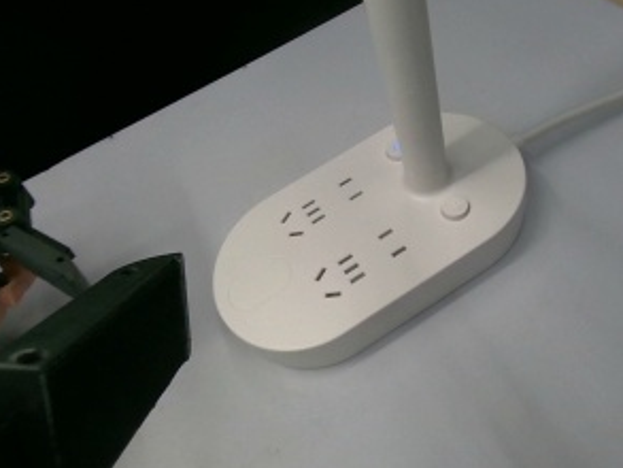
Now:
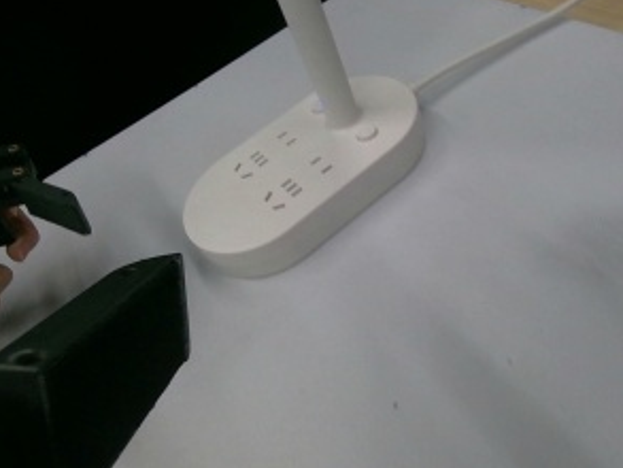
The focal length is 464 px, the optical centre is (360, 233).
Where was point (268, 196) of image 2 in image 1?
[321, 274]
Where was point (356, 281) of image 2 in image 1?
[417, 407]
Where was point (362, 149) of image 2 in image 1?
[448, 233]
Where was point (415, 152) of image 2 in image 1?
[513, 238]
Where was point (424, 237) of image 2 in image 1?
[510, 364]
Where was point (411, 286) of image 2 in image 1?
[487, 434]
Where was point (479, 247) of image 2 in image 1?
[583, 401]
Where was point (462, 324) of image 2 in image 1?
out of view
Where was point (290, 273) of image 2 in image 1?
[335, 370]
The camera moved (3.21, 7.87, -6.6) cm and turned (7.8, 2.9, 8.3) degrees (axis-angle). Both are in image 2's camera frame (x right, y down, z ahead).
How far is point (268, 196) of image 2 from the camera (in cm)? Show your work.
Same point in image 1: (321, 274)
Lens distortion: small
Without the rotation = (321, 274) rotated by (-7.8, -2.9, -8.3) degrees = (307, 346)
Parallax in y = 346 - 196 = 150 px
Pixels from centre = 346 - 233 = 113 px
Depth = (focal length * move down - pixels from centre * move ahead) / parallax = (464 * 7.87 - 113 * (-6.6)) / 150 = (3651.68 - (-745.8)) / 150 = 4397.48 / 150 = 29.3 cm
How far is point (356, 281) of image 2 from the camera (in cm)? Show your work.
Same point in image 1: (417, 407)
Lens distortion: small
Without the rotation = (417, 407) rotated by (-7.8, -2.9, -8.3) degrees = (427, 473)
Parallax in y = 473 - 281 = 192 px
Pixels from centre = 473 - 233 = 240 px
Depth = (focal length * move down - pixels from centre * move ahead) / parallax = (464 * 7.87 - 240 * (-6.6)) / 192 = (3651.68 - (-1584)) / 192 = 5235.68 / 192 = 27.3 cm
